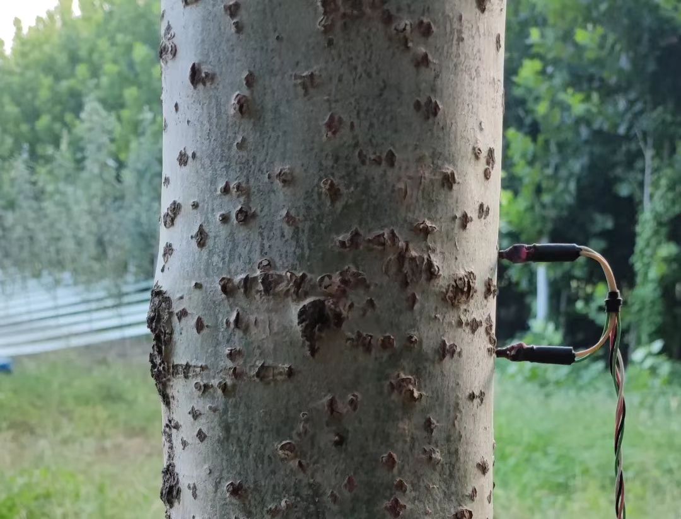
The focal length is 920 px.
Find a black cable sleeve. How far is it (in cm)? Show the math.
Position in the image: (541, 252)
Edge pixels: (499, 254), (581, 252)
Size in pixels = sqrt((581 - 499)**2 + (254 - 252)**2) = 82 px
Actual size ~ 4.5 cm
Distance = focal length * actual size / size in pixels = 920 * 4.5 / 82 = 50.5 cm
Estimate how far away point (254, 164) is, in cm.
40.7
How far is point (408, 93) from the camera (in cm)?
40.6
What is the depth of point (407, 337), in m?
0.406
